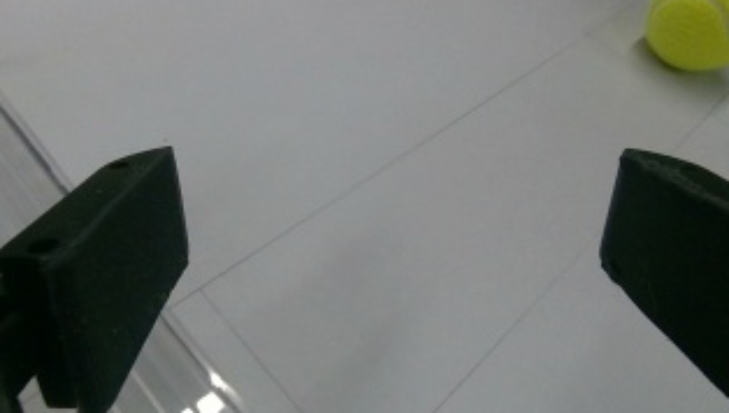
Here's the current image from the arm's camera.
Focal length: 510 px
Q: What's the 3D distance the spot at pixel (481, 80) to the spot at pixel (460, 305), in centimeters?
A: It's about 14.9 centimeters.
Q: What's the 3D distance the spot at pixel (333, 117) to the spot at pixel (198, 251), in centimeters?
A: It's about 9.9 centimeters.
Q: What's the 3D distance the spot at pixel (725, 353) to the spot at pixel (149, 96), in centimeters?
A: It's about 24.3 centimeters.
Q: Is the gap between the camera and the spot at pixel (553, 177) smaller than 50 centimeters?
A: Yes.
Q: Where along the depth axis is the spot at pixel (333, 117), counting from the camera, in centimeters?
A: Looks like 25.5 centimeters.
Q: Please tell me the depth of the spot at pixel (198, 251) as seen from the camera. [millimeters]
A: The camera is 197 millimeters from the spot at pixel (198, 251).
